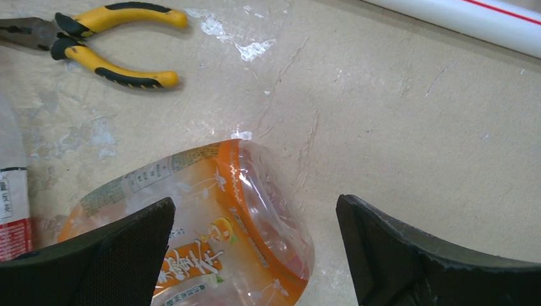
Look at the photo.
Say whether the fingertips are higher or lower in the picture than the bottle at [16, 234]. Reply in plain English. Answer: In the picture, the fingertips appear higher than the bottle at [16, 234].
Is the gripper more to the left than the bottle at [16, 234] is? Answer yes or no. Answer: No.
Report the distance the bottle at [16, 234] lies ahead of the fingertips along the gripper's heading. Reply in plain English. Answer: The fingertips would come level with the bottle at [16, 234] after a forward move of 0.2 in.
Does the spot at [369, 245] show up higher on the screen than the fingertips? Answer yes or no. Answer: No.
